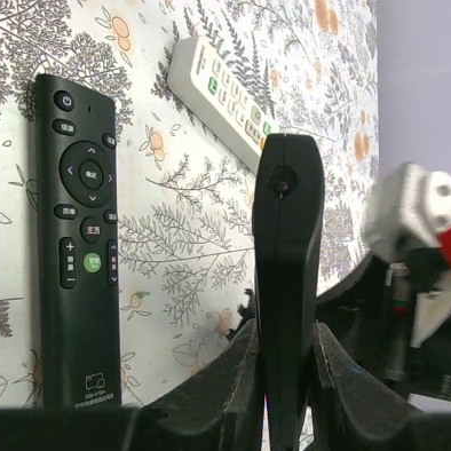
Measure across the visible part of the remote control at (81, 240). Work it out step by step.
Physical span: about 3.4 cm
Opposite edges: (39, 241), (117, 240)
Span in the image = sqrt((117 - 39)^2 + (241 - 240)^2) = 78 px
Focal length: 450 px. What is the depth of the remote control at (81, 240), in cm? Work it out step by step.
Depth = focal length * physical span / span in the image = 450 * 3.4 / 78 = 19.6 cm
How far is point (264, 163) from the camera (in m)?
0.086
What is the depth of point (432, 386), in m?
0.244
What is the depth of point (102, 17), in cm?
22.4
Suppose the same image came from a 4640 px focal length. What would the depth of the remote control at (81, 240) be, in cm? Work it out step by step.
Depth = focal length * physical span / span in the image = 4640 * 3.4 / 78 = 202.3 cm
